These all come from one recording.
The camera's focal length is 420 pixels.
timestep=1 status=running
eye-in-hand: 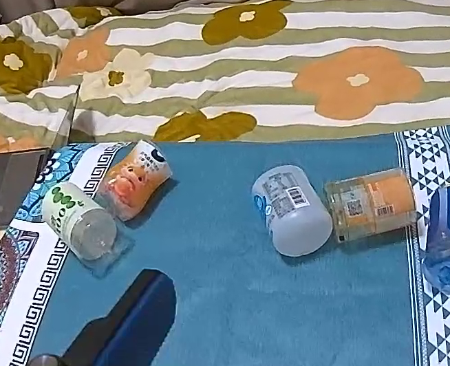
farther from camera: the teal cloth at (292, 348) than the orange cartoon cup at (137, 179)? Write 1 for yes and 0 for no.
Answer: 0
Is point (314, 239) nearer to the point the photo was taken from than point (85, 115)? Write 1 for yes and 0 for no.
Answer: 1
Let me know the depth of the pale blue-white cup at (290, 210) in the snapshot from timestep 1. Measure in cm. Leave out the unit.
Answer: 37.8
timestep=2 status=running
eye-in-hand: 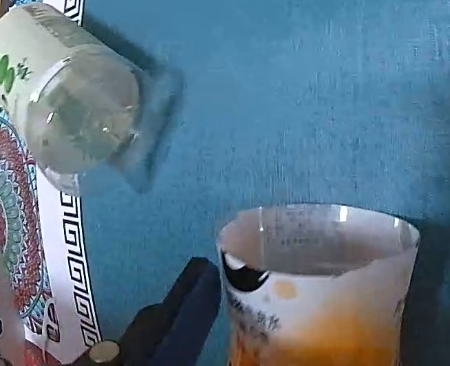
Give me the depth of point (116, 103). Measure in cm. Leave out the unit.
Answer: 19.1
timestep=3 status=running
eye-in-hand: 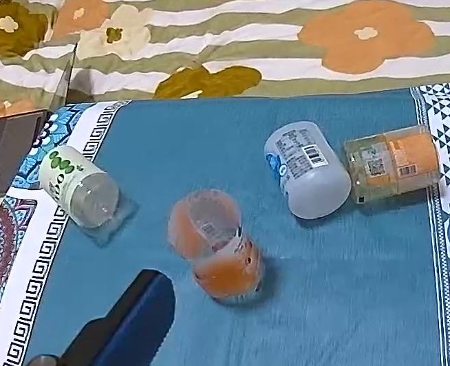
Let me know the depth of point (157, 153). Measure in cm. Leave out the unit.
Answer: 50.2
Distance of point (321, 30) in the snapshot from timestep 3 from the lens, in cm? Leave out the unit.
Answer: 87.7
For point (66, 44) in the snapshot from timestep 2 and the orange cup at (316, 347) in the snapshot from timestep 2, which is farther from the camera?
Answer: point (66, 44) in the snapshot from timestep 2
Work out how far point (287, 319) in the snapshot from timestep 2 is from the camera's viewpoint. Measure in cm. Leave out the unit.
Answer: 10.0
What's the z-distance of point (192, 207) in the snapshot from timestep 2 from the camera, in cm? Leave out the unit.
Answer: 19.3
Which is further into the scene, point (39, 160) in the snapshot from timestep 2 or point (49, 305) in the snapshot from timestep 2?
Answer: point (49, 305) in the snapshot from timestep 2
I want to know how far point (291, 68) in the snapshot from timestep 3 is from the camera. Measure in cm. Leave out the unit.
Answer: 82.7
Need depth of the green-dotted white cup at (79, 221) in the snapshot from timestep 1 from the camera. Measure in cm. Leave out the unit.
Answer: 44.1
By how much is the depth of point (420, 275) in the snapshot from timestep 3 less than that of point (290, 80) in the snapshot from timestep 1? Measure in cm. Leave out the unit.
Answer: 63.3
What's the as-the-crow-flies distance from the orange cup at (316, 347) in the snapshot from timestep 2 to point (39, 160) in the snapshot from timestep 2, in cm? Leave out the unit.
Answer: 14.5
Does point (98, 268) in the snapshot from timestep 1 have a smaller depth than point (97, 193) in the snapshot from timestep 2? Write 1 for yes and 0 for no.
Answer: 0
